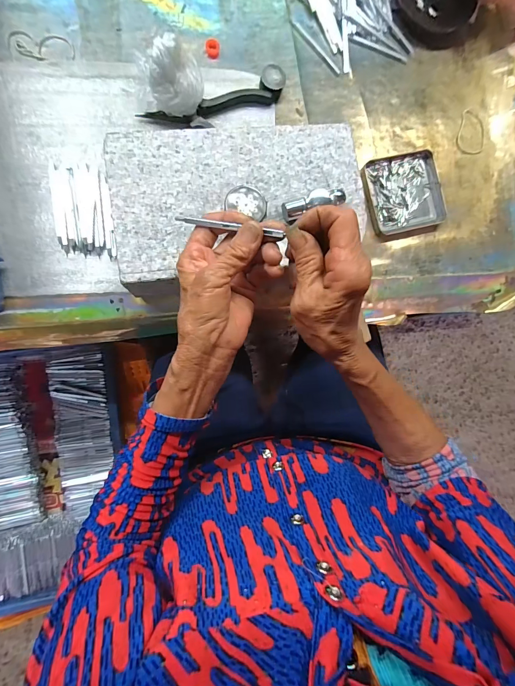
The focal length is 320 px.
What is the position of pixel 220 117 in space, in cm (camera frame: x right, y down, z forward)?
(-4.5, -27.4, 38.5)

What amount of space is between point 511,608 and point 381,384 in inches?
6.13

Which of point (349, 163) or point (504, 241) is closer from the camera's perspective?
point (349, 163)

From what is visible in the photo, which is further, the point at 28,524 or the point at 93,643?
the point at 28,524

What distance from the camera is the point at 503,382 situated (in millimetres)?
1033

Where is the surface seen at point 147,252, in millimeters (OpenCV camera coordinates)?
(-102, -84, 293)

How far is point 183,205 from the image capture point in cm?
29.9

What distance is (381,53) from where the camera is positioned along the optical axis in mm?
423

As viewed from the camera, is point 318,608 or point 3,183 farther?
point 3,183

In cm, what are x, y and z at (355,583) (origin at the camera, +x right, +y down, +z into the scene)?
(6.6, 16.2, 21.4)

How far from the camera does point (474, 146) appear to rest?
0.435m

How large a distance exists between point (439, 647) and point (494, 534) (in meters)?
0.113

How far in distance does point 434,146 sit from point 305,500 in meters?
0.473

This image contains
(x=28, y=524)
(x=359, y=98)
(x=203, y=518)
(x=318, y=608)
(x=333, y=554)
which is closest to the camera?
(x=318, y=608)

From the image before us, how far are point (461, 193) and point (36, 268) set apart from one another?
53.7 centimetres

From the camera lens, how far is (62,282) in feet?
1.155

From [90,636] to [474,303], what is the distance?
53.0cm

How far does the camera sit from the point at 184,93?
34.5 cm

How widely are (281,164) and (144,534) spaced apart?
1.194 ft

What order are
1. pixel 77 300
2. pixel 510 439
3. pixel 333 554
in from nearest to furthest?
pixel 333 554, pixel 77 300, pixel 510 439

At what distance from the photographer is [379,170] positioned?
0.412m

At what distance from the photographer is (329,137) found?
0.324m

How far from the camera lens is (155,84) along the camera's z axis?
0.331 m
